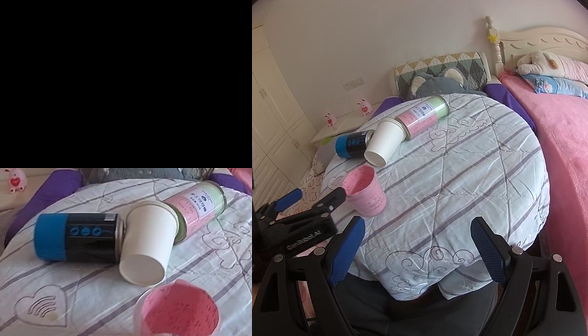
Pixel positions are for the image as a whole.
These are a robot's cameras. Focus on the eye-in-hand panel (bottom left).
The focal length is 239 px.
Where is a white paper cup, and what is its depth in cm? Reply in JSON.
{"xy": [150, 243], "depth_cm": 26.4}
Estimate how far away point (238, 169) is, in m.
1.07
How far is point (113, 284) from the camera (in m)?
0.29
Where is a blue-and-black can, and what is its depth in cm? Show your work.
Pixel: (76, 235)
Opposite edges: (77, 263), (78, 213)
Size in the image = √((78 - 77)² + (263 - 213)²) = 50 px
Actual size ≈ 6.4 cm
Depth = focal length × actual size / size in the image = 239 × 6.4 / 50 = 30.6 cm
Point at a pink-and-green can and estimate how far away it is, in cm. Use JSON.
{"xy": [198, 206], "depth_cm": 32.5}
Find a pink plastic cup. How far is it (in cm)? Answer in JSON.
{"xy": [175, 328], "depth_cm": 21.4}
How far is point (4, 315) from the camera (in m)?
0.26
